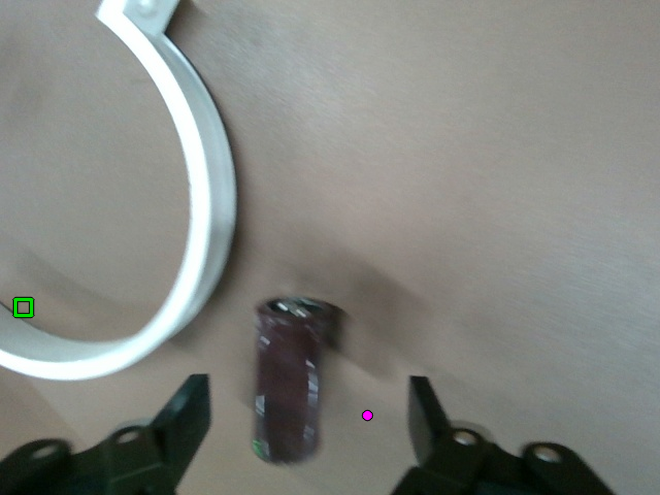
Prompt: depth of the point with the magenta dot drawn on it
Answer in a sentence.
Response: I'd estimate 17.8 cm.

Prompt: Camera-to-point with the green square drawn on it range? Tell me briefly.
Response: 19.9 cm.

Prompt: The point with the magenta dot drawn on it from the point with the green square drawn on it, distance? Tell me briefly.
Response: Around 17.8 cm.

